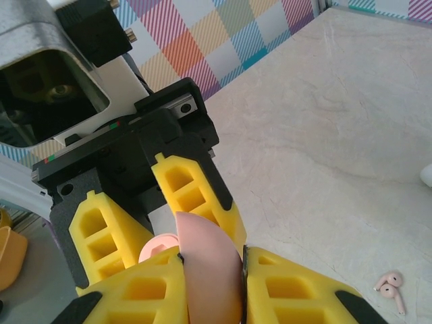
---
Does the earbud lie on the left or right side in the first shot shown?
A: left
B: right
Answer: B
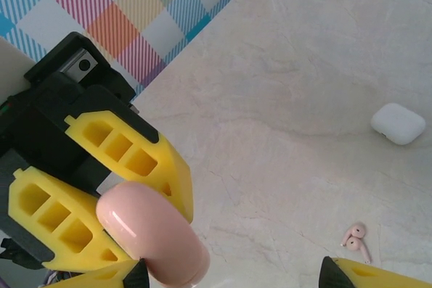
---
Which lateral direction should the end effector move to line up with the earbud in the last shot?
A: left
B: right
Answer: B
